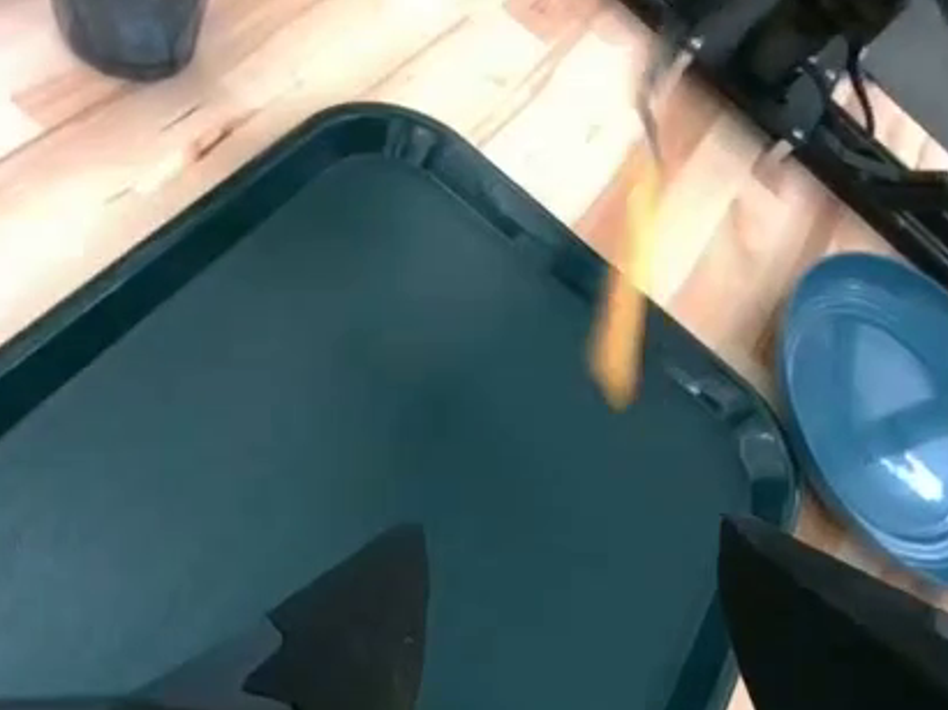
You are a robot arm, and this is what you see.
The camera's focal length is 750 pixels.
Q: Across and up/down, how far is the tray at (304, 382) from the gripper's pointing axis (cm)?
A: Left by 10.9 cm, then down by 5.1 cm.
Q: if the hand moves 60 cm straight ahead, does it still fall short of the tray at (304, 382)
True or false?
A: False.
